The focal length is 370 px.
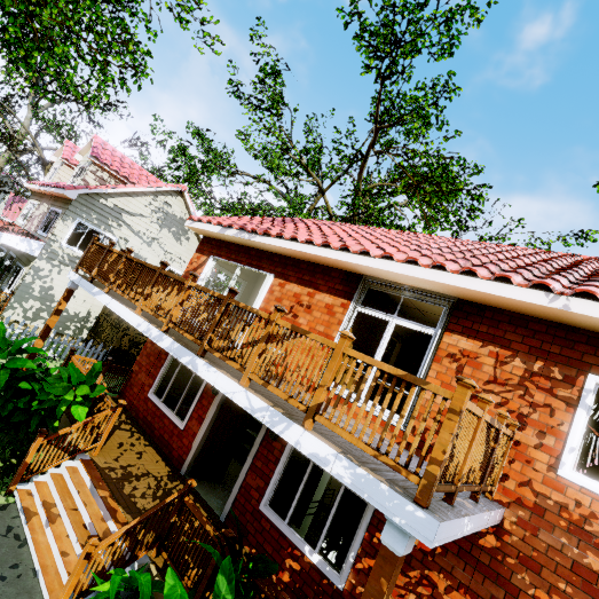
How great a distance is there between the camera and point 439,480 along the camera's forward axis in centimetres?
326

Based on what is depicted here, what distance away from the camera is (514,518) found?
16.5 ft

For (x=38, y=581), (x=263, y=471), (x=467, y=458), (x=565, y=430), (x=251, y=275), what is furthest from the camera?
(x=251, y=275)

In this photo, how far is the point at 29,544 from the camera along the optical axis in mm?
5883

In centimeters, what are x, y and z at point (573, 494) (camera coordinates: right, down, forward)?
(344, 243, 477)

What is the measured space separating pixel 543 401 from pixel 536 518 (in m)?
1.48

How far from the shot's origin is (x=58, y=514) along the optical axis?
6.37 meters

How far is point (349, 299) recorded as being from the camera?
7.79 m

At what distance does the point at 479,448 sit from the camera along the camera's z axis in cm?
407

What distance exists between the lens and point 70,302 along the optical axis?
1712 cm

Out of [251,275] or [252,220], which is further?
[251,275]

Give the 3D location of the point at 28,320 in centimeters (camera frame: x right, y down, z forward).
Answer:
(-1194, 85, 1612)

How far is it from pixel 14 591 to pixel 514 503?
22.2 ft

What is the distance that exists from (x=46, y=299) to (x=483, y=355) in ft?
58.2

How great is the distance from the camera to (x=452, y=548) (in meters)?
5.29

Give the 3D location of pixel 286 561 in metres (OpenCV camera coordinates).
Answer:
(-0.22, 4.47, 6.56)

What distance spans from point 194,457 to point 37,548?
3.34m

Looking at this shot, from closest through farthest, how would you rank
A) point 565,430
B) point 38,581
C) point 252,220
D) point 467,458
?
point 467,458 < point 565,430 < point 38,581 < point 252,220

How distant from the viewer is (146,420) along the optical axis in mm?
10186

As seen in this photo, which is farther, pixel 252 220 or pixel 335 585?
pixel 252 220

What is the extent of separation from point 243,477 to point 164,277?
4317 mm

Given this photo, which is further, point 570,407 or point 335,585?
point 335,585

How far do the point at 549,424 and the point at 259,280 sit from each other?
10.5 meters
